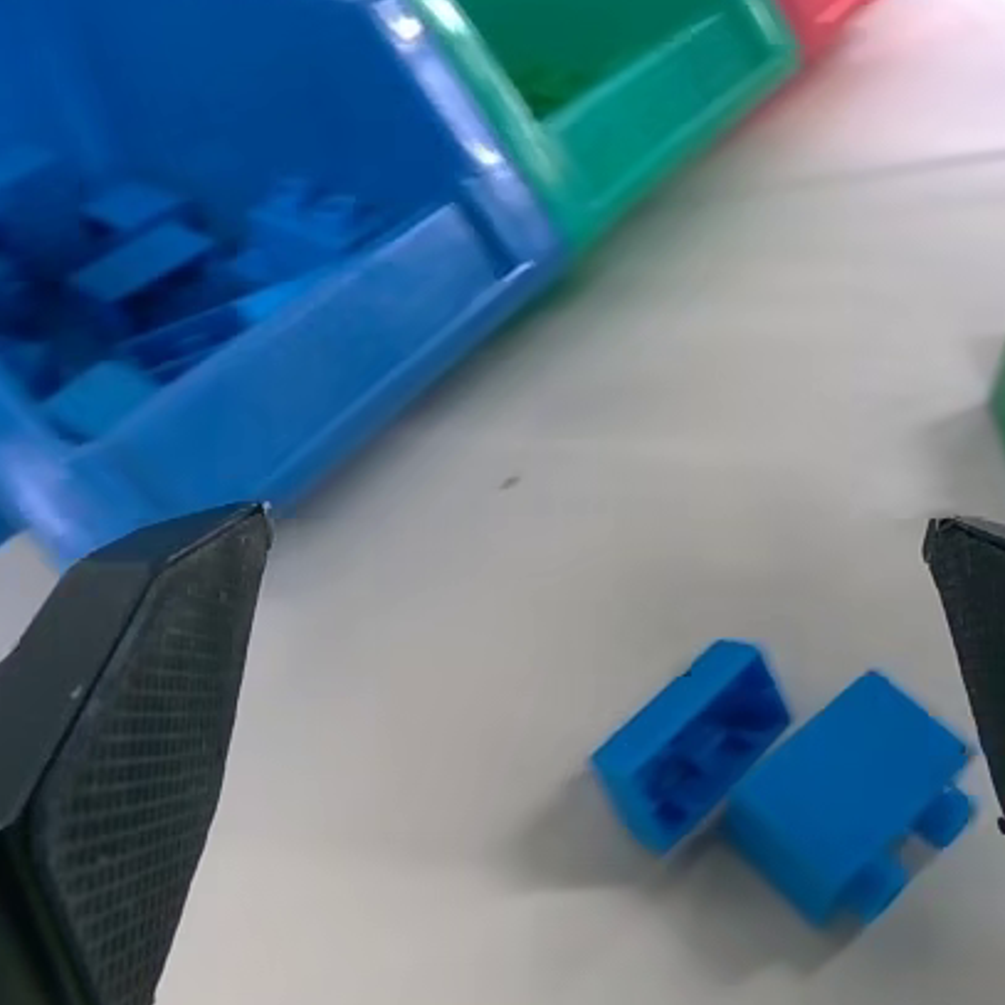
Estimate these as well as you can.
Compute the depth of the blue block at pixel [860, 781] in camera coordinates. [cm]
about 13.6 cm
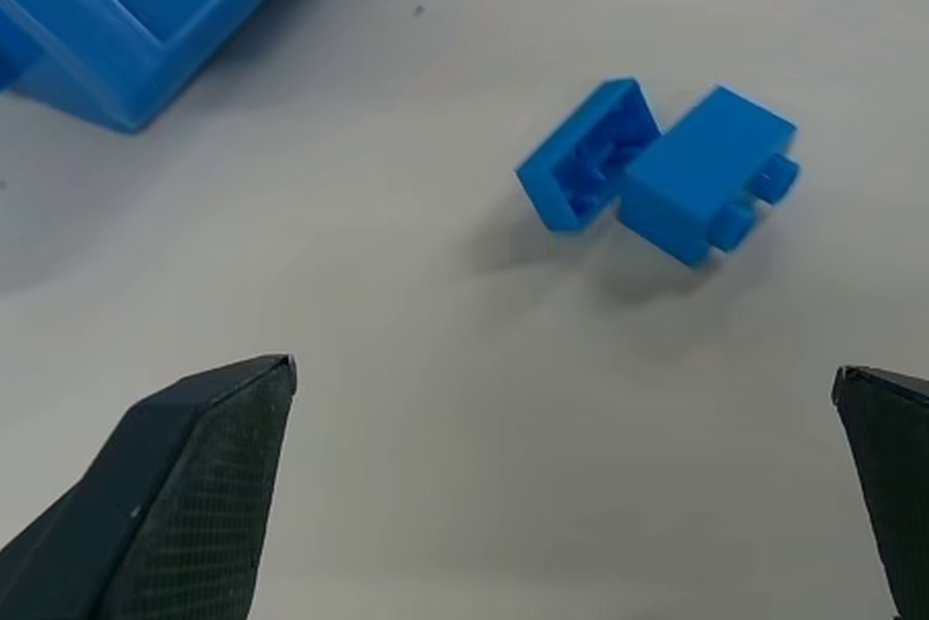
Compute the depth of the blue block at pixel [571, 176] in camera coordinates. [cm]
about 15.2 cm
